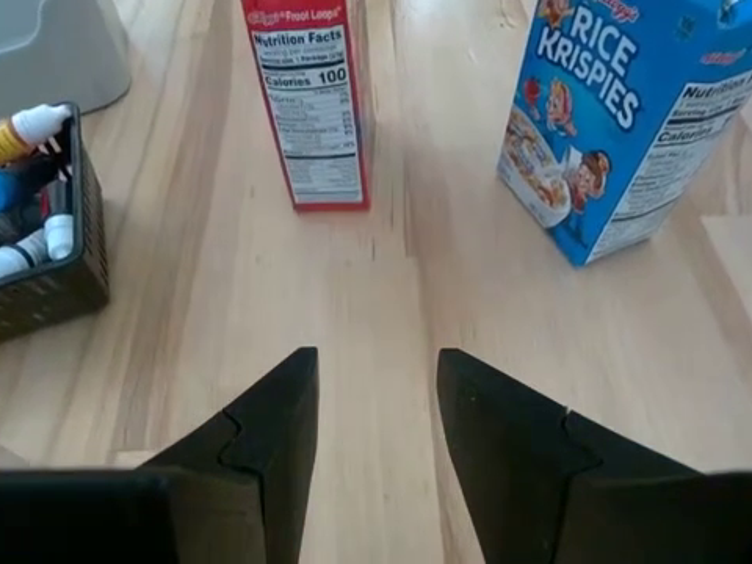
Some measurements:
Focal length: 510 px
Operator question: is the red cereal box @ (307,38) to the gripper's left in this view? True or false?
true
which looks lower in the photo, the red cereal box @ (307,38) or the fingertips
the fingertips
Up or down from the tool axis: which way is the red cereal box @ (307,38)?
up
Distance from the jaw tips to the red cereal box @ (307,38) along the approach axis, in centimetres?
11.1 cm
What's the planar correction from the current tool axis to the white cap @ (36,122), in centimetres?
left by 15.9 cm, up by 4.7 cm
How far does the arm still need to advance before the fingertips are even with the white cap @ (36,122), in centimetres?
16.7 cm
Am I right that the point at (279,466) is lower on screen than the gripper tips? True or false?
true
